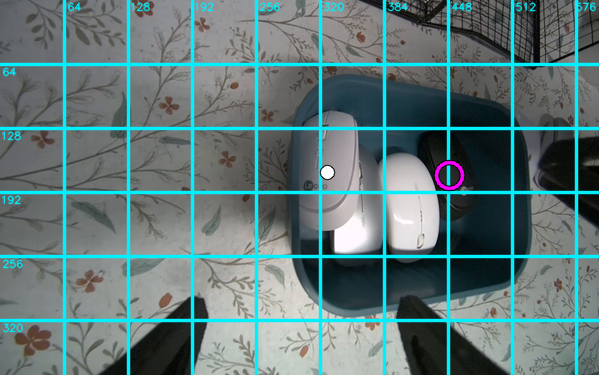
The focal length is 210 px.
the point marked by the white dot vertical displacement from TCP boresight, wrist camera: 2.3 centimetres up.
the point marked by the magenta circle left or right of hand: Right.
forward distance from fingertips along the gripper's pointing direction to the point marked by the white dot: 9.0 centimetres.
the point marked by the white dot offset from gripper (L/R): 2.3 centimetres to the right.
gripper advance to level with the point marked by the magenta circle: 14.4 centimetres.
